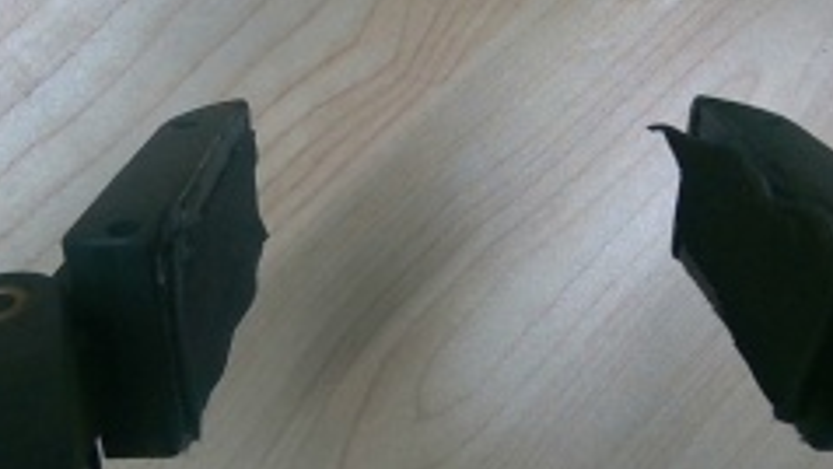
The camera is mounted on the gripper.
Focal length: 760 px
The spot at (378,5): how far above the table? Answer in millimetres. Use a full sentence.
Relative to the table, the height of the spot at (378,5) is 0 mm.
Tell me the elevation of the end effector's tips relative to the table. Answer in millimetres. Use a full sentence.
To bring its tips level with the table, the hand must descend 51 mm.
